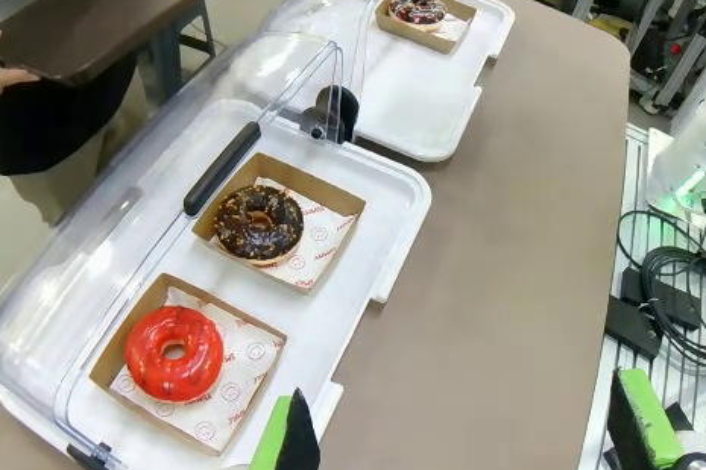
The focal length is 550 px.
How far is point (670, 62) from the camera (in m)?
2.54
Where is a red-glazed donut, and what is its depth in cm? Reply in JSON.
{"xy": [172, 379], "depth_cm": 43.6}
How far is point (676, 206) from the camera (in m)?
0.96
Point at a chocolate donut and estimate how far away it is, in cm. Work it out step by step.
Pixel: (258, 225)
Edges: (221, 205), (298, 243)
Size in the image = √((298 − 221)² + (243 − 205)²) = 86 px
True size ≈ 9.1 cm
Depth = focal length × true size ÷ size in the image = 550 × 9.1 ÷ 86 = 58.2 cm
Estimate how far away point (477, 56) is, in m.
0.85
